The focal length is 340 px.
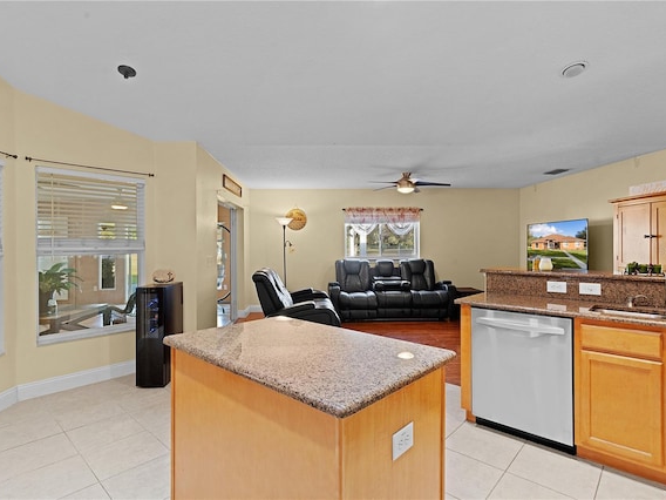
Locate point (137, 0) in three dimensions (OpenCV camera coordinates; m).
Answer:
(-0.96, -1.23, 1.65)

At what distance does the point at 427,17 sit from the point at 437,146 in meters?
2.27

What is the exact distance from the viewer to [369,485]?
86cm

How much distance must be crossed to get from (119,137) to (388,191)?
186 inches

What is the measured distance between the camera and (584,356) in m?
1.95

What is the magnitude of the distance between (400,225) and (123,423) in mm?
5473

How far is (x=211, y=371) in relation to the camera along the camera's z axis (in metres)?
1.18

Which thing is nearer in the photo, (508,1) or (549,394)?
(508,1)

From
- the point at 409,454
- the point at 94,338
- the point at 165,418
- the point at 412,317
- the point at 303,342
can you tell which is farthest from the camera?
the point at 412,317

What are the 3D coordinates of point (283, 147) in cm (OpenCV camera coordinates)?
(-58, -119, 393)

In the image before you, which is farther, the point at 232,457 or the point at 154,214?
the point at 154,214

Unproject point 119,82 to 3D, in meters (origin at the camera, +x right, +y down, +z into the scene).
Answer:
(-1.57, -1.22, 2.44)

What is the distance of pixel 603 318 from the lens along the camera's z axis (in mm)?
1888

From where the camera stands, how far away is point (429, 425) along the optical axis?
1085 millimetres

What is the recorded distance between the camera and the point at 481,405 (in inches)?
92.8

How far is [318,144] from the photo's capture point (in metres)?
3.86

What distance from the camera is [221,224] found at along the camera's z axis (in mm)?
5932

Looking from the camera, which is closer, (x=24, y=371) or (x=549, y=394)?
(x=549, y=394)

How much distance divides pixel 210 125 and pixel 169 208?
994 mm

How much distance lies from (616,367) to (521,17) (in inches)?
76.2

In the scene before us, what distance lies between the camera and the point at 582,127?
3.42m

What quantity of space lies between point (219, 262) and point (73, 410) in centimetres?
380

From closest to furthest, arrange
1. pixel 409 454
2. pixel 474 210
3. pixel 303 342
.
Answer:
1. pixel 409 454
2. pixel 303 342
3. pixel 474 210
